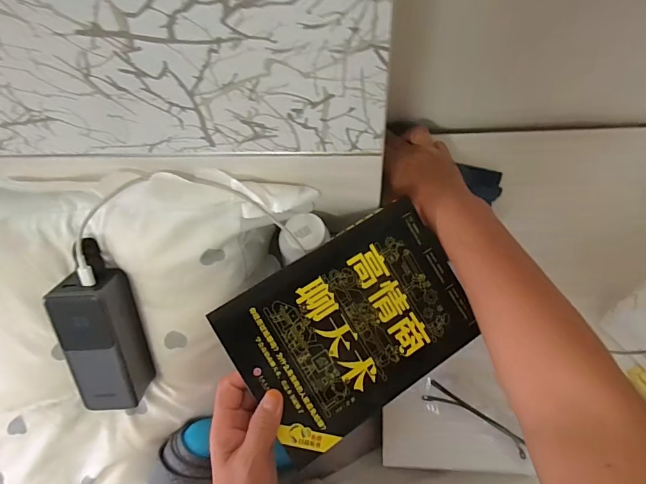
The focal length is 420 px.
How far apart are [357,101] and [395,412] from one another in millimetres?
382

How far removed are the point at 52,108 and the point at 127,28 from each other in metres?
0.105

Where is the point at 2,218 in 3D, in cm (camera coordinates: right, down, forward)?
(-28.6, -2.1, 37.5)

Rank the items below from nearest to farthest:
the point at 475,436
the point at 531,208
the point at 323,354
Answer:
the point at 323,354 → the point at 475,436 → the point at 531,208

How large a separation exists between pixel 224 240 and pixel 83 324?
0.463 feet

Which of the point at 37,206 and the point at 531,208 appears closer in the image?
the point at 37,206

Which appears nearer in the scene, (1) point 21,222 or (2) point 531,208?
(1) point 21,222

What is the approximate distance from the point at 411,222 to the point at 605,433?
8.41 inches

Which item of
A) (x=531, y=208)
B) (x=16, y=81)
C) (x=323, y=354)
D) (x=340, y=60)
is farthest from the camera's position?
(x=531, y=208)

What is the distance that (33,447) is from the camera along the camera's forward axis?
1.369 feet

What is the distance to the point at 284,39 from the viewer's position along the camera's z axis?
0.196 metres

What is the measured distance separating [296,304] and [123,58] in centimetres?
21.4

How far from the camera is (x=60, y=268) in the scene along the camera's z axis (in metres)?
0.383

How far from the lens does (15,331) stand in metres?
0.395

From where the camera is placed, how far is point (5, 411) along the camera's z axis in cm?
42.2

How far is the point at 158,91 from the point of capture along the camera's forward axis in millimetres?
238

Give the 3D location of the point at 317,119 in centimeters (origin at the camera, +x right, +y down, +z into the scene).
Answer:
(-0.3, -7.5, 25.8)

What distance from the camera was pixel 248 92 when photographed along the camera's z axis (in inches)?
9.25

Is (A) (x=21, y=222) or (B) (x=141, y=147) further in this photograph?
(A) (x=21, y=222)

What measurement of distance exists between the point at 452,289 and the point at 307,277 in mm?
136

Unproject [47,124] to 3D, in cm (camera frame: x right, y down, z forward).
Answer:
(-18.4, -7.8, 28.1)

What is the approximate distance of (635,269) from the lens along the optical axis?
500 mm

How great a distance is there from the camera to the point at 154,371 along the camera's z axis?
0.430 m
